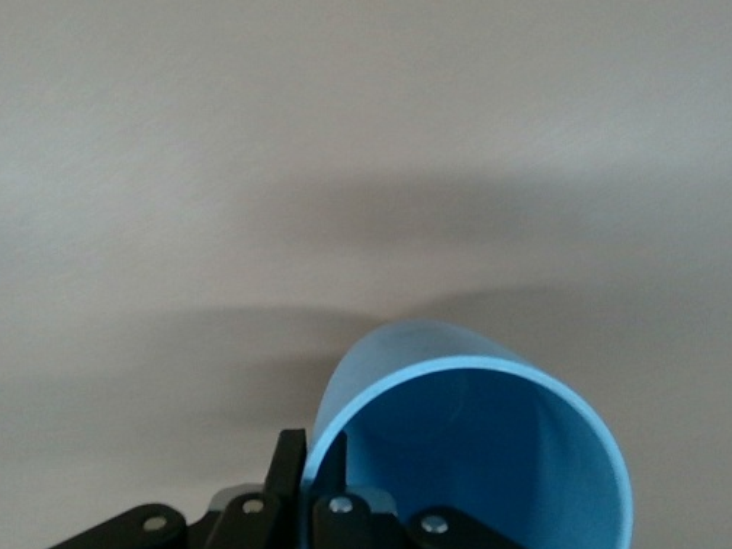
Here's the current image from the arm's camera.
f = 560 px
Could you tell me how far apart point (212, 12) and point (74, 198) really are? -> about 9.3 cm
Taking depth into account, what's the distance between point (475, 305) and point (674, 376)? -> about 10.4 cm
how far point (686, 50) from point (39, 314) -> about 29.7 cm
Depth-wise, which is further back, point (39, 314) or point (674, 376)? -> point (674, 376)
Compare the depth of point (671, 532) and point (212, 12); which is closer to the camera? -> point (212, 12)
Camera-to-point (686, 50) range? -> about 24.7 cm
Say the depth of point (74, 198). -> about 22.3 cm
